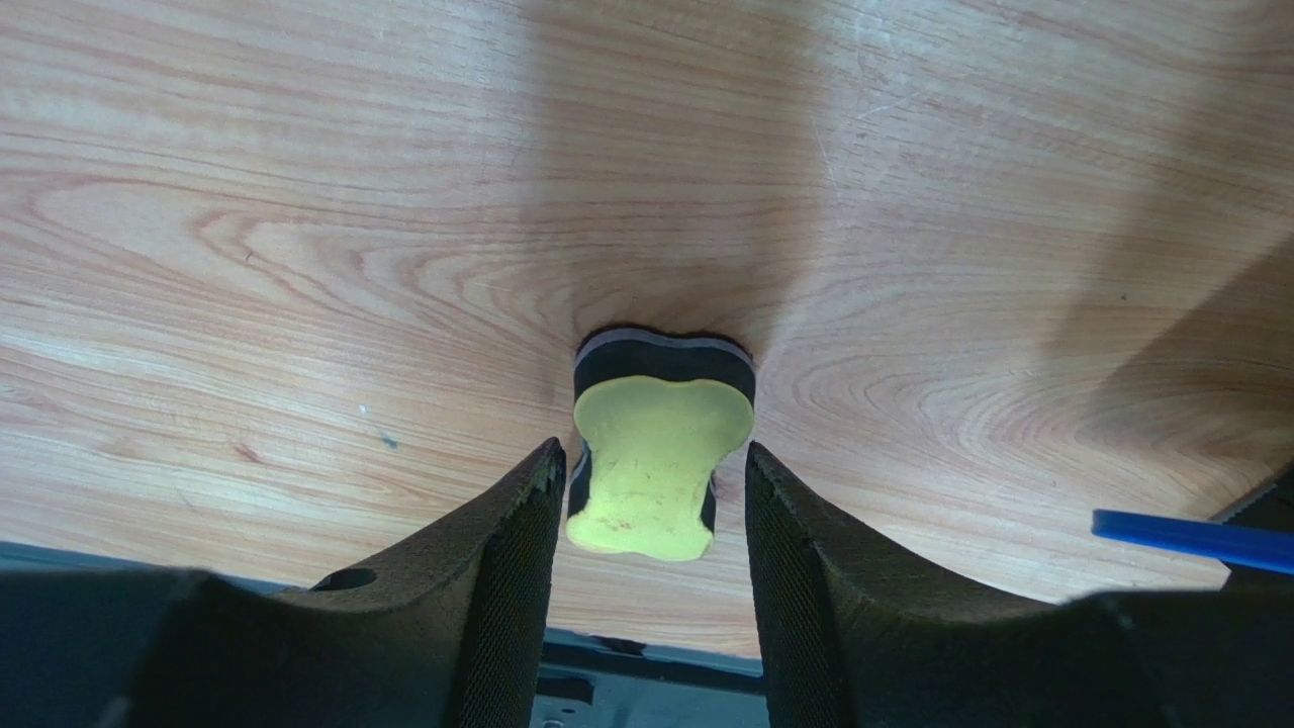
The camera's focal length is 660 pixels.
<question>Is the breadth of the eraser at [656, 456] smaller than 20 millimetres? Reply YES or NO.</question>
<answer>NO.</answer>
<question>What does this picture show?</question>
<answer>A robot gripper's two dark fingers are on either side of a yellow-green and black eraser-like block on a light wood-grain surface, with part of a blue object at the right.</answer>
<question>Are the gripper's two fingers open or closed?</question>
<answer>Open</answer>
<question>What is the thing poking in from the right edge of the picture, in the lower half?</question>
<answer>It is a thin blue object with a rounded end, only partly in view.</answer>
